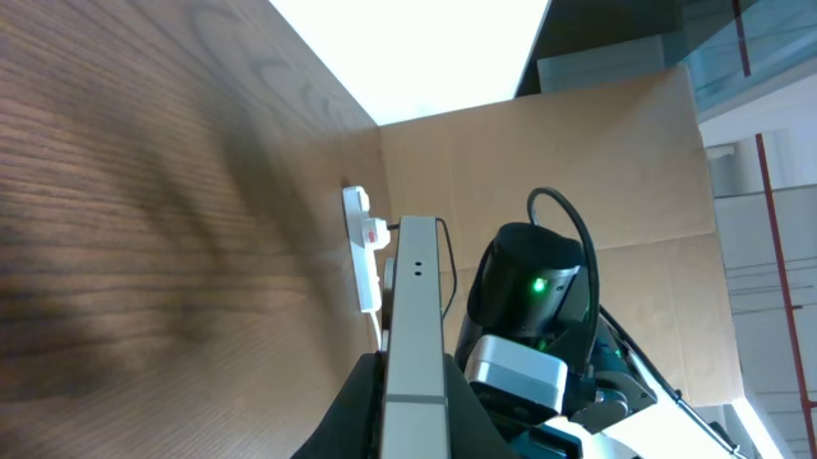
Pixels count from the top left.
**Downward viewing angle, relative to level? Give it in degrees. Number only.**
8

